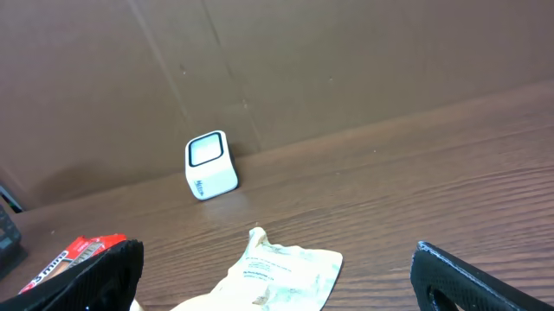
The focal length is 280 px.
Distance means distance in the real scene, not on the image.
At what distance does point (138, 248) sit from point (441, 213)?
336mm

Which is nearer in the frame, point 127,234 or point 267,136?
point 127,234

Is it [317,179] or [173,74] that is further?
[173,74]

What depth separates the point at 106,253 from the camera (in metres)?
0.08

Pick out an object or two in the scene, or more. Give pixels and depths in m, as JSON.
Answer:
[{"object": "scanner", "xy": [210, 164], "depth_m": 0.523}, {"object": "brown back wall", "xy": [347, 70], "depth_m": 0.557}, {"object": "pouch", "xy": [277, 272], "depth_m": 0.292}]

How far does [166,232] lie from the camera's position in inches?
19.03

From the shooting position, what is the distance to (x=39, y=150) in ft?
2.50

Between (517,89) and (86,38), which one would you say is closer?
(517,89)

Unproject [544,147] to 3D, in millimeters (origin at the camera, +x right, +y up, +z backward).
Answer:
(354, 9, -366)

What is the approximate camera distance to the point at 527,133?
0.40 metres

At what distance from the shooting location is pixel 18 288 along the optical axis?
0.48 m

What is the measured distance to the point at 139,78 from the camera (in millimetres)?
624

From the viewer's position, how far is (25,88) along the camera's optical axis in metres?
0.68

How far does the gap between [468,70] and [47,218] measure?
1.04 meters

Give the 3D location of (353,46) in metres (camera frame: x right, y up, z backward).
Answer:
(0.151, 0.207, -0.533)

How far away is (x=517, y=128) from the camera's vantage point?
41.8cm

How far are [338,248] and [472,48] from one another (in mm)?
454

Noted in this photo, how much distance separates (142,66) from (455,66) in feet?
2.09
